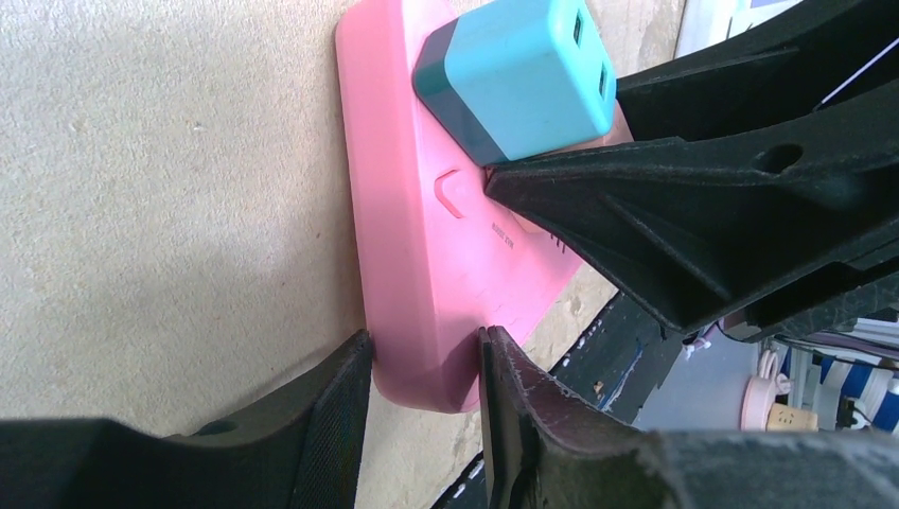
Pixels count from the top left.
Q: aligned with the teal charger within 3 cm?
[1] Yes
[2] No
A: [2] No
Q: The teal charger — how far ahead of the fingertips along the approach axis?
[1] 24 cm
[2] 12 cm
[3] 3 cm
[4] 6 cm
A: [3] 3 cm
